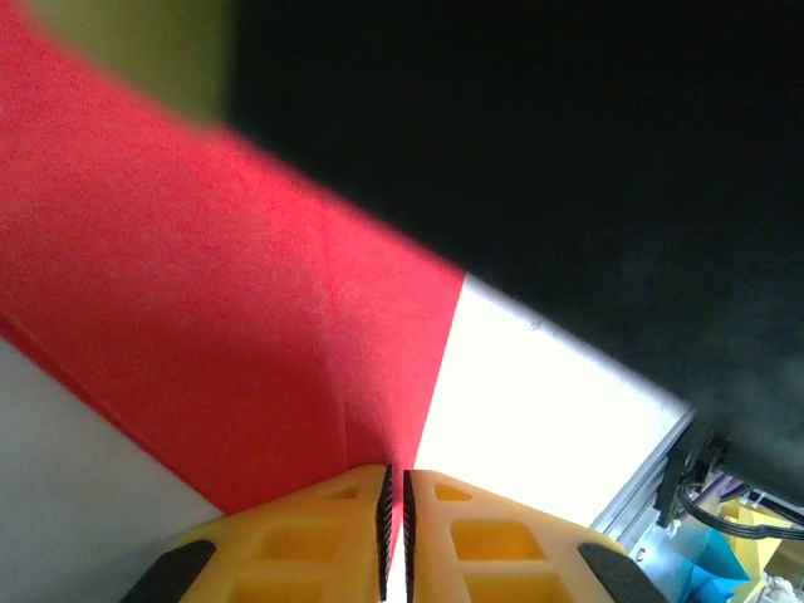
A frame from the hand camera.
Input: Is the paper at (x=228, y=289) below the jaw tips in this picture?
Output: no
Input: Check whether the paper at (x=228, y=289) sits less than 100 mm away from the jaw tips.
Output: yes
